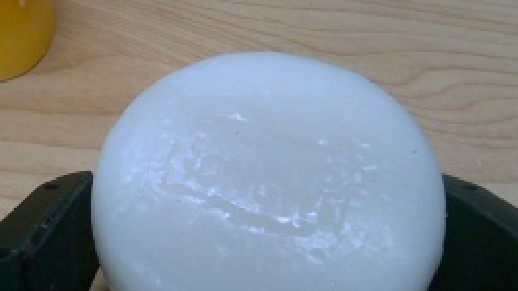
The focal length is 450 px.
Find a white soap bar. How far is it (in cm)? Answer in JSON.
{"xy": [269, 190], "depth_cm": 7.1}
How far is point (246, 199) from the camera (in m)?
0.07
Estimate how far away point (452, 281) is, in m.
0.08
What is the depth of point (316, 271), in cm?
6.5
